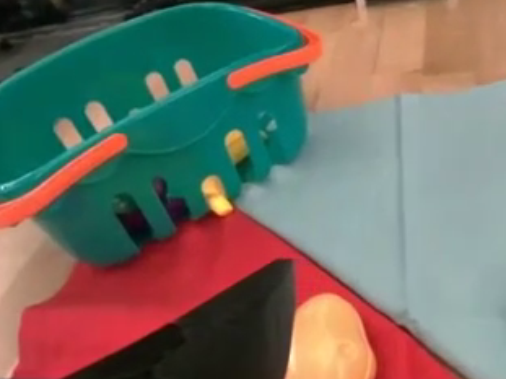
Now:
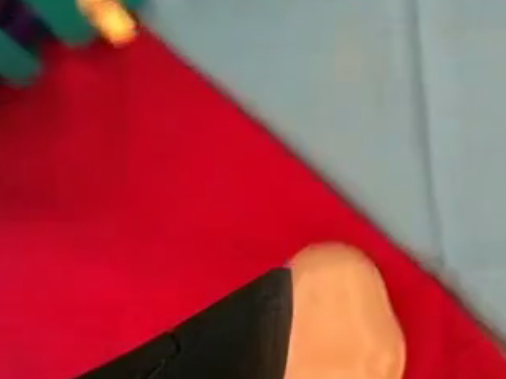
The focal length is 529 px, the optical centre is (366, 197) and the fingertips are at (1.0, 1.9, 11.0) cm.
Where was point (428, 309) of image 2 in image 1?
[397, 346]
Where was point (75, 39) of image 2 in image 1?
[197, 212]
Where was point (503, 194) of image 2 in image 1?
[454, 275]
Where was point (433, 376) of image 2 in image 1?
out of view
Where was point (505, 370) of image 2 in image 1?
out of view
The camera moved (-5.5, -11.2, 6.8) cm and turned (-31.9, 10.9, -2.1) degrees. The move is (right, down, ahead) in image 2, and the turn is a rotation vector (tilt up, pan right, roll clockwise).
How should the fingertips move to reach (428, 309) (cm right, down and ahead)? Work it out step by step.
In image 1: (397, 346)
Lens distortion: small
Without the rotation = (397, 346) rotated by (31.9, -10.9, 2.1) degrees = (293, 42)
Parallax in y = 42 - 309 = -267 px
Pixels from centre = 42 - 197 = -155 px
Depth = (focal length · move down - pixels from centre · move ahead) / parallax = (529 · (-11.2) - (-155) · 6.8) / (-267) = (-5924.8 - (-1054)) / (-267) = -4870.8 / (-267) = 18.2 cm
Right of the camera = (x - centre x) · depth / focal length = (428 - 366) · 18.2 / 529 = 2.1 cm
Down from the camera = (y - centre y) · depth / focal length = (309 - 197) · 18.2 / 529 = 3.9 cm
From the fingertips = (right, down, depth) - fingertips = (2.1, 3.9, 18.2) - (1.0, 1.9, 11.0) = (1.1, 2.0, 7.2) cm
If I closed now, would that point be between the fingertips? no
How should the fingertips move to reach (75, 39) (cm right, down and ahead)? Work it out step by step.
In image 1: (197, 212)
Lens distortion: small
Without the rotation = (197, 212) rotated by (31.9, -10.9, 2.1) degrees = (39, -139)
Parallax in y = -139 - 39 = -178 px
Pixels from centre = -139 - 197 = -336 px
Depth = (focal length · move down - pixels from centre · move ahead) / parallax = (529 · (-11.2) - (-336) · 6.8) / (-178) = (-5924.8 - (-2284.8)) / (-178) = -3640 / (-178) = 20.4 cm
Right of the camera = (x - centre x) · depth / focal length = (75 - 366) · 20.4 / 529 = -11.2 cm
Down from the camera = (y - centre y) · depth / focal length = (39 - 197) · 20.4 / 529 = -6.1 cm
From the fingertips = (right, down, depth) - fingertips = (-11.2, -6.1, 20.4) - (1.0, 1.9, 11.0) = (-12.2, -8.0, 9.4) cm
If I closed now, would that point be between the fingertips? no
